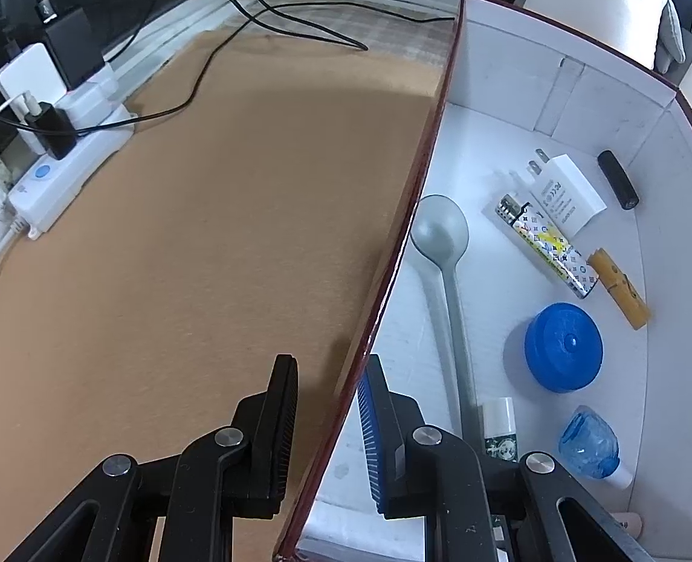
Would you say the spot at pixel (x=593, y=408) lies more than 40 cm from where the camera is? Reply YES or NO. NO
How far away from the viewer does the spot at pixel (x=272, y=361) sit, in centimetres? 18.0 cm or so.
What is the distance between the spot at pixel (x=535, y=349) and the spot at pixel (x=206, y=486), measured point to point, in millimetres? About 167 mm apart.
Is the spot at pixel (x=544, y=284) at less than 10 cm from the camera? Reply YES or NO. NO
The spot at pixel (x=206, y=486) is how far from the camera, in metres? I'd estimate 0.063 m.
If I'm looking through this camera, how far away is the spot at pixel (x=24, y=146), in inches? 8.5 in or so.
